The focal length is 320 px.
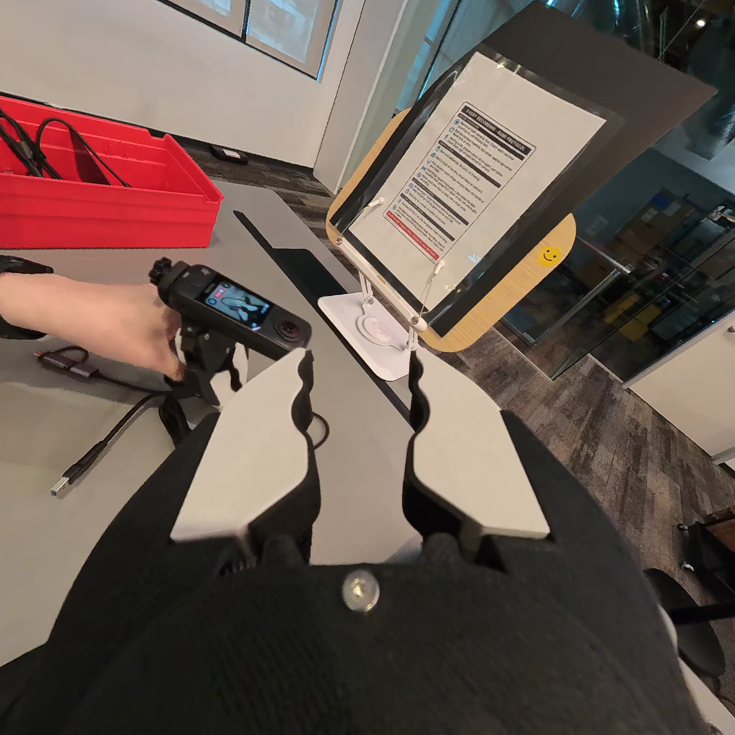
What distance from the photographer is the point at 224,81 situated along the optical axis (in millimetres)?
2428

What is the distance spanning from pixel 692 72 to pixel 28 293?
7232 mm

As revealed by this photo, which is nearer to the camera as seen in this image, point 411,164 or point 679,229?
point 411,164

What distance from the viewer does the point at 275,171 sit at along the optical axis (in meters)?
3.054

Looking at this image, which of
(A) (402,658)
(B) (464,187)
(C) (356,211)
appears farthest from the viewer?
(C) (356,211)

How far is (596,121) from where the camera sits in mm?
360

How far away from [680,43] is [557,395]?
5231mm

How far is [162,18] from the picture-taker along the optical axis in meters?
2.003

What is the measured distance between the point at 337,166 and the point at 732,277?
3.633 metres

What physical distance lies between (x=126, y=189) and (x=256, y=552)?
54.5cm

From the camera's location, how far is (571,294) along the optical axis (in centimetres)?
487.6

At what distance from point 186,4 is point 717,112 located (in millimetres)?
5904

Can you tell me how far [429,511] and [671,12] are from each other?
6.607 metres

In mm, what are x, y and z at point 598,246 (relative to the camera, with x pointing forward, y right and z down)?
(2366, 1718, -899)

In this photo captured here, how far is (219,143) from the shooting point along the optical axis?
2.705 m

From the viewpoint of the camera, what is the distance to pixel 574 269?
16.464ft

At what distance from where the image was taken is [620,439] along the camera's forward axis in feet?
8.013

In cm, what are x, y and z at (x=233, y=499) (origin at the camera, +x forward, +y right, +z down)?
(6.8, -2.9, 2.8)

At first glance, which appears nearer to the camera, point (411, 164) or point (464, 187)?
point (464, 187)

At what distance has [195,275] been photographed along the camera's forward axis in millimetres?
250

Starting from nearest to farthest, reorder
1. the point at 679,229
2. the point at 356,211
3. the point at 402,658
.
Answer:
the point at 402,658 < the point at 356,211 < the point at 679,229

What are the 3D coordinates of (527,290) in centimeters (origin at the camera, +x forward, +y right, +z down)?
(41.0, 20.6, -9.9)

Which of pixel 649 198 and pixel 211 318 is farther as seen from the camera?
pixel 649 198
